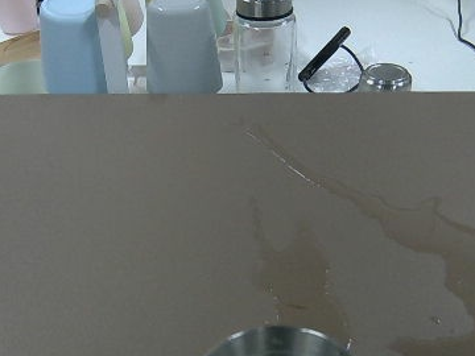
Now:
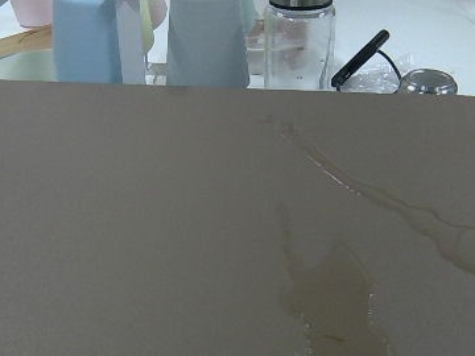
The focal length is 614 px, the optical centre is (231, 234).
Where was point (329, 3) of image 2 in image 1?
[289, 12]
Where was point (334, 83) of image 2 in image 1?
[301, 78]
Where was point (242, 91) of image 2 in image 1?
[215, 96]
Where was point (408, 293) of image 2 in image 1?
[357, 267]
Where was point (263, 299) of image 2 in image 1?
[238, 278]
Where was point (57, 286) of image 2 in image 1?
[66, 276]
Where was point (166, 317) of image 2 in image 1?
[159, 296]
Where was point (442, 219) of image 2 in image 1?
[388, 203]
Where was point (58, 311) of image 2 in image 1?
[69, 297]
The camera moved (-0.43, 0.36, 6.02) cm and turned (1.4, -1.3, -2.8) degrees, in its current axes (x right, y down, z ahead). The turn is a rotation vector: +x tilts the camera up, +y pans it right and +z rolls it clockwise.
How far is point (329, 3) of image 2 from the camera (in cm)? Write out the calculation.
Match in image 1: (289, 12)
Lens distortion: small
With the camera's turn undone = (289, 12) rotated by (-1.4, 1.3, 2.8) degrees = (313, 32)
Shift in y = 32 - 3 = 29 px
Pixels from centre = 32 - 234 = -202 px
Depth = (focal length * move down - pixels from centre * move ahead) / shift = (614 * 0.36 - (-202) * 6.02) / 29 = (221.04 - (-1216.04)) / 29 = 1437.08 / 29 = 49.6 cm
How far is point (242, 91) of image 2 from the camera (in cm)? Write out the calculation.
Match in image 1: (215, 96)
Lens distortion: small
With the camera's turn undone = (215, 96) rotated by (-1.4, 1.3, 2.8) degrees = (235, 111)
Shift in y = 111 - 91 = 20 px
Pixels from centre = 111 - 234 = -123 px
Depth = (focal length * move down - pixels from centre * move ahead) / shift = (614 * 0.36 - (-123) * 6.02) / 20 = (221.04 - (-740.46)) / 20 = 961.5 / 20 = 48.1 cm
